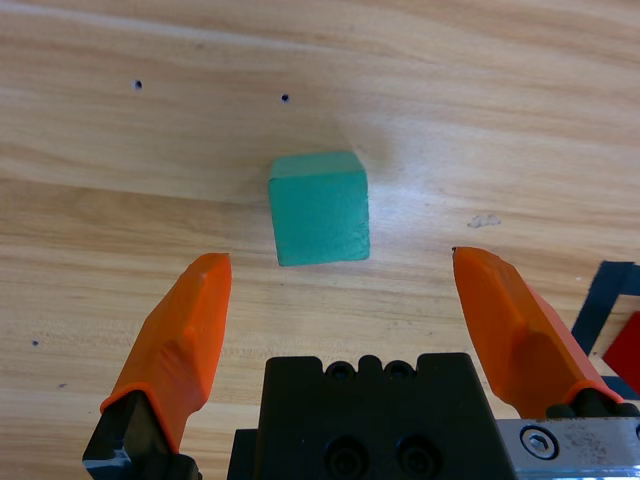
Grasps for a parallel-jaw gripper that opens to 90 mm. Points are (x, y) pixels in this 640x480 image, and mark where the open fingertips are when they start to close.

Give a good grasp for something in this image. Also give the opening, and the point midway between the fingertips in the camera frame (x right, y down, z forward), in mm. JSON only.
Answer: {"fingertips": [[254, 204], [382, 193]], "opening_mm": 62, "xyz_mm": [0, -21, 191]}

